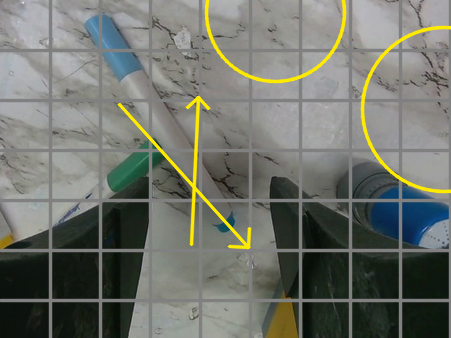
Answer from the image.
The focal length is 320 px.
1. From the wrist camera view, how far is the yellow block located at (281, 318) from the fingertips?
9 cm.
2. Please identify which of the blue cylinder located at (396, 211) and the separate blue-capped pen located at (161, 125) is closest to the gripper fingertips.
The separate blue-capped pen.
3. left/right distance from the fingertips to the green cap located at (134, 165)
4 cm to the left.
